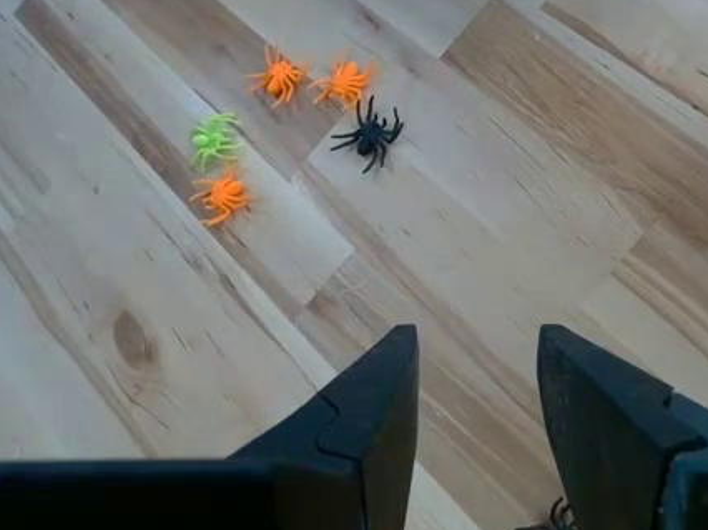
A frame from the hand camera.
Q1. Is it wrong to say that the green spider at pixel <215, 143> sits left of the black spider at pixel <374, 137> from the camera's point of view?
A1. no

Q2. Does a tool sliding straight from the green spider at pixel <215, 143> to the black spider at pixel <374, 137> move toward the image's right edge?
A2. yes

